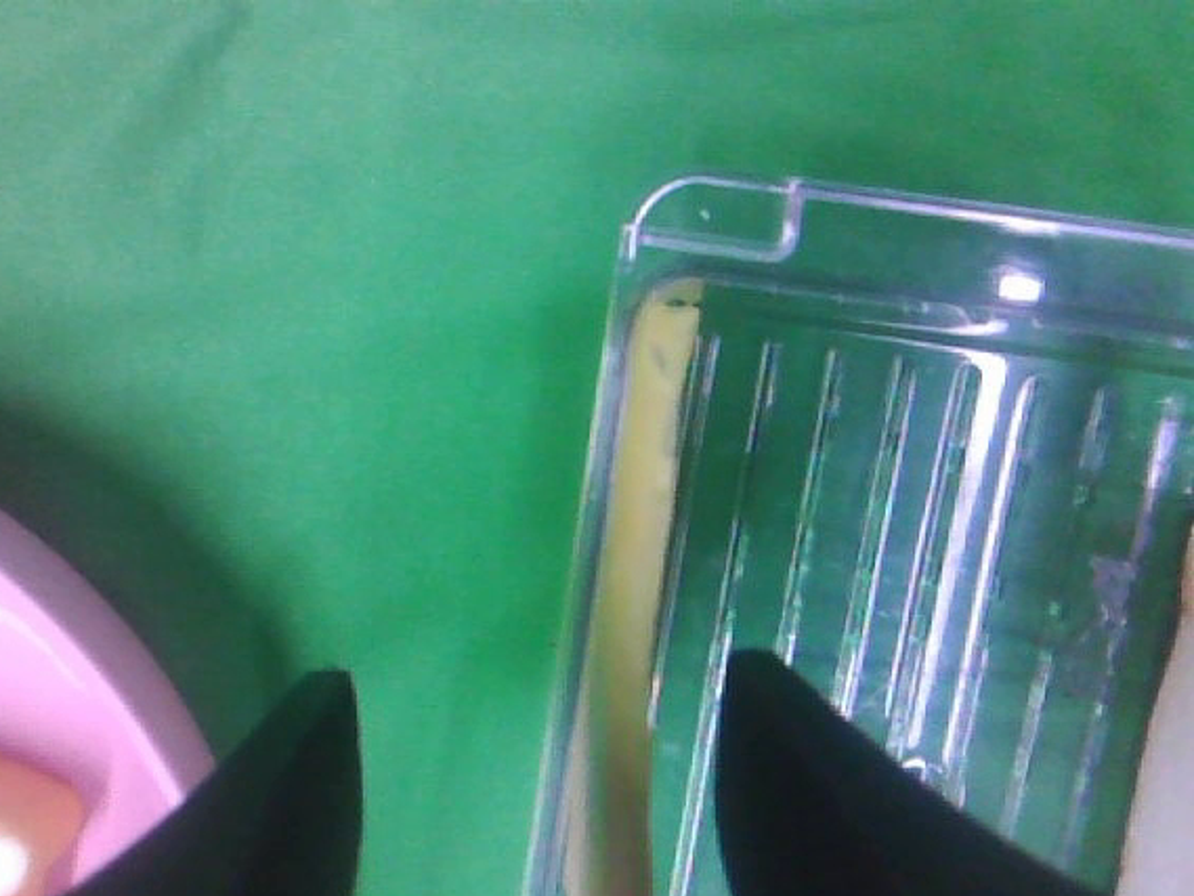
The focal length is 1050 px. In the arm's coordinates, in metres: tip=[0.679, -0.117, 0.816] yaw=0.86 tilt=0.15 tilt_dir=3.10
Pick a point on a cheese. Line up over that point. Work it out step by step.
Cheese: pixel (622, 712)
Spot straight below the gripper: (551, 543)
Error right in the image: about 0.011 m
Error up in the image: about 0.008 m, after correcting for the viewing angle (in raw pixels, the point is below the landing spot)
Image right, in the arm's axes = (cos(yaw), sin(yaw)) = (cos(0.86), sin(0.86)) = (0.652, 0.758)
Image up, in the arm's axes = (-sin(yaw), cos(yaw)) = (-0.758, 0.652)
Move = error right * image right + error up * image up = 0.011 * (0.652, 0.758) + 0.008 * (-0.758, 0.652) = (0.001, 0.014) m
New position = tip + move = (0.679, -0.117) + (0.001, 0.014) = (0.680, -0.103) m
Distance to move = sqrt(0.001^2 + 0.014^2) = 0.014 m
Already lined up (within 0.02 m)? 0.014 < 0.02, so yes
